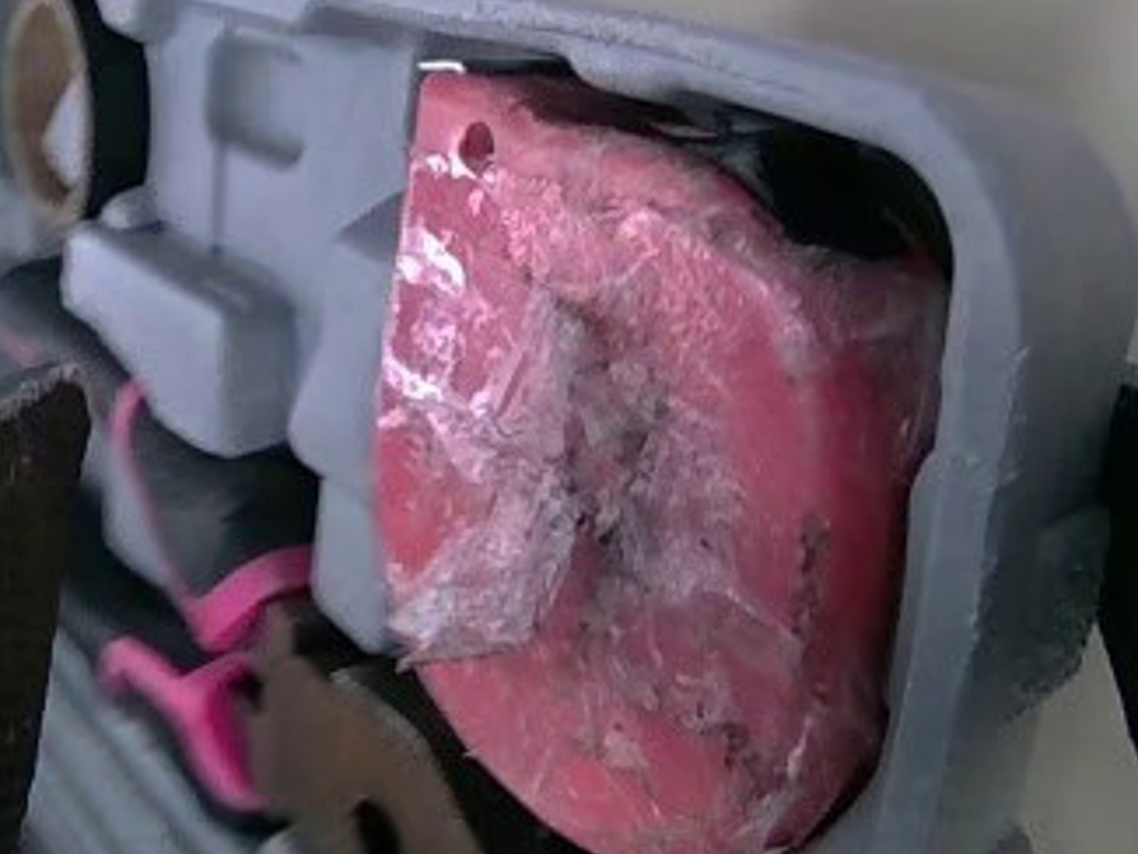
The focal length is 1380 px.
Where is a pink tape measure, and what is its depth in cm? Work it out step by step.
Position in the image: (632, 467)
Edge pixels: (588, 847), (697, 127)
Size in the image = √((697 - 588)² + (847 - 127)²) = 728 px
True size ≈ 5.4 cm
Distance = focal length · true size / size in the image = 1380 · 5.4 / 728 = 10.2 cm
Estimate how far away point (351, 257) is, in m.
0.15
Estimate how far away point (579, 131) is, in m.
0.10
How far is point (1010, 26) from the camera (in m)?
0.14
